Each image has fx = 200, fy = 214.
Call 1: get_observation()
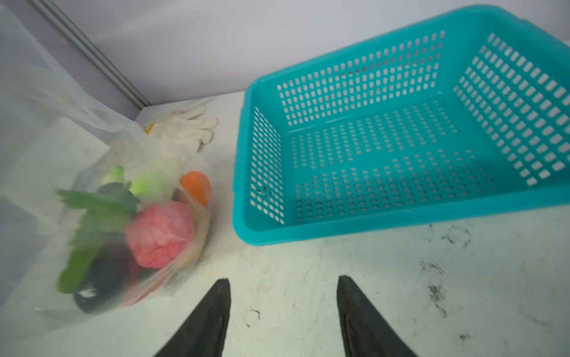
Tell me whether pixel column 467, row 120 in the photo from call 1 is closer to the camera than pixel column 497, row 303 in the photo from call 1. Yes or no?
no

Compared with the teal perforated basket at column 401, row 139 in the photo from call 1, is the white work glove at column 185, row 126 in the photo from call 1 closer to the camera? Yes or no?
no

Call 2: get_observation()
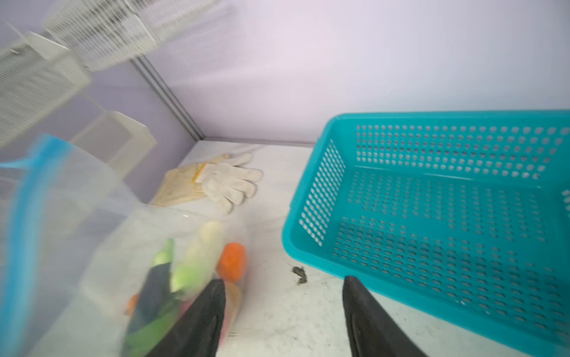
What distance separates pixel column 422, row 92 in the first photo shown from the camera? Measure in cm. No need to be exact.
approximately 34 cm

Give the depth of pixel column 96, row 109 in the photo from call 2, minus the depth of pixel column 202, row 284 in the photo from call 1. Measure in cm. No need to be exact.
21 cm

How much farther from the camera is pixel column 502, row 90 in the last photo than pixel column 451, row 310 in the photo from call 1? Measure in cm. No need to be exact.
8 cm

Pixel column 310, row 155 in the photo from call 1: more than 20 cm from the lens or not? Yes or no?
yes

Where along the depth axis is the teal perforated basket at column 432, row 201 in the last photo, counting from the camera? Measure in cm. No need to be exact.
approximately 33 cm

